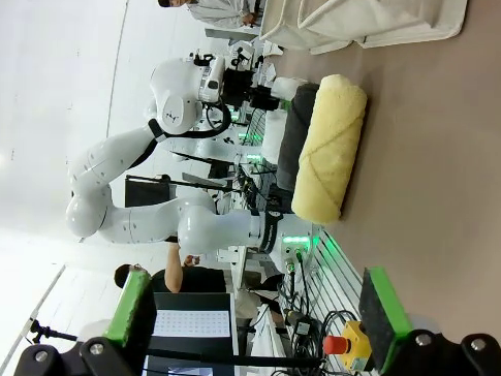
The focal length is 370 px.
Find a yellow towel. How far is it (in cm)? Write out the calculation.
Location: (331, 146)
Edge pixels: (311, 223), (347, 78)
Apparent size = sqrt((347 - 311)**2 + (223 - 78)**2) = 149 px
True size ~ 22.9 cm
Depth = focal length * true size / apparent size = 370 * 22.9 / 149 = 56.9 cm
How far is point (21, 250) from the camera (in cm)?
359.1
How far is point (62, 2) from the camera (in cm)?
363.3
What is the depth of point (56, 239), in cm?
403.0
